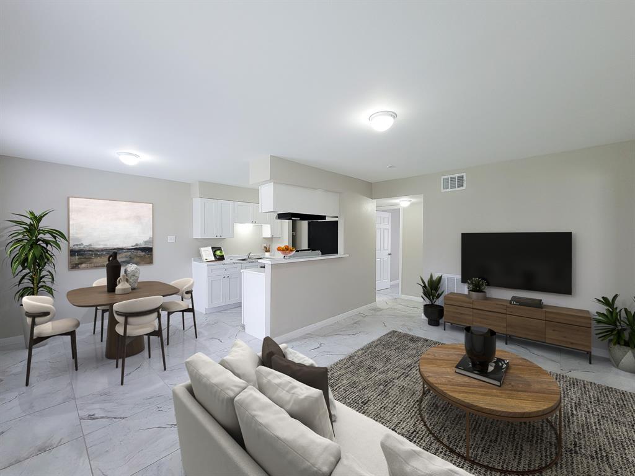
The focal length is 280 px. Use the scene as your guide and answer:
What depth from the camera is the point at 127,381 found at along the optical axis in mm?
2785

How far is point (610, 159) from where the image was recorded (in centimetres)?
329

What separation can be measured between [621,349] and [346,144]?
3795 mm

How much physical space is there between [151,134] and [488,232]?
4.69 m

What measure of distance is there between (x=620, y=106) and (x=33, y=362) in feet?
21.0

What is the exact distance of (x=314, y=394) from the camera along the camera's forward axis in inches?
48.4

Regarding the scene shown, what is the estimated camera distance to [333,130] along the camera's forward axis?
2.82 m

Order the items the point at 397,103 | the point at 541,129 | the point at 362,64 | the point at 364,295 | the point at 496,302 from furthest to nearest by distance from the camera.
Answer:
1. the point at 364,295
2. the point at 496,302
3. the point at 541,129
4. the point at 397,103
5. the point at 362,64

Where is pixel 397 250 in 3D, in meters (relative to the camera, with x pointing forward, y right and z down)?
(8.49, 2.46, 0.39)

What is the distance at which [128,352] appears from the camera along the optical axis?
10.9ft

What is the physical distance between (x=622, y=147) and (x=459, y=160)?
1692mm

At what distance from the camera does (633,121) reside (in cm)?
265

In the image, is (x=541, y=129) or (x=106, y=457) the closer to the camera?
(x=106, y=457)

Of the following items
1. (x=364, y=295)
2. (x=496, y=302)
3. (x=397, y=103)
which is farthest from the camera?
(x=364, y=295)

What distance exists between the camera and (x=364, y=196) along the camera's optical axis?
5.41 meters

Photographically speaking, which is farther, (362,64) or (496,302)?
(496,302)

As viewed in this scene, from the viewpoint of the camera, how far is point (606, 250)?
3.34 metres

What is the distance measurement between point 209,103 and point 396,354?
336cm

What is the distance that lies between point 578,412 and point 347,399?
1907mm

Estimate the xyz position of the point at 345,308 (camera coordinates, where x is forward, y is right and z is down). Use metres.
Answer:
(4.97, 0.50, 1.28)

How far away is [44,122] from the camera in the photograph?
104 inches

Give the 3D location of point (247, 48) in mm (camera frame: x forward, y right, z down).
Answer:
(1613, -413, -1110)
